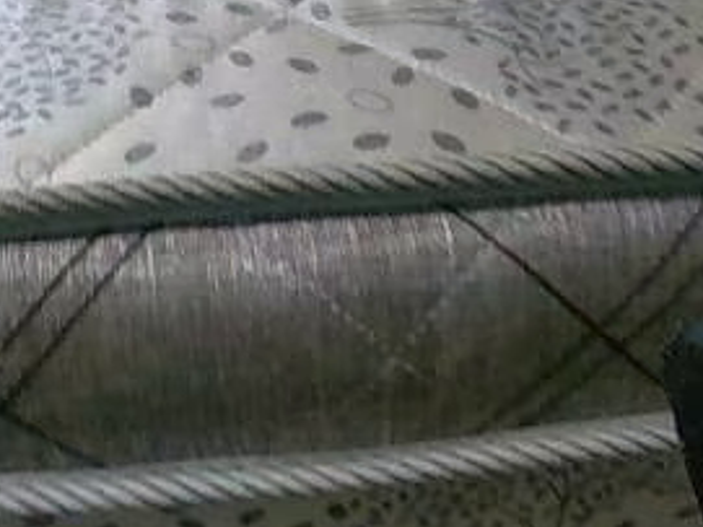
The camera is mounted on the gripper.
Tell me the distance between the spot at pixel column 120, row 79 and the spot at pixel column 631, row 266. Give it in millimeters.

134 mm

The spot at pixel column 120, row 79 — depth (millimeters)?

271 mm

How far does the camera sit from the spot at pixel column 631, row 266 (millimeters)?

252 mm

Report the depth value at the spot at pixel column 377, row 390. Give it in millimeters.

251 mm

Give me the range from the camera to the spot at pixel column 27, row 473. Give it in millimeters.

248 mm

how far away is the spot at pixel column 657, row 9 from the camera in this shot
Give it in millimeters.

299 mm

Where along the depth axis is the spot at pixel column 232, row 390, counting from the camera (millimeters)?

245 mm

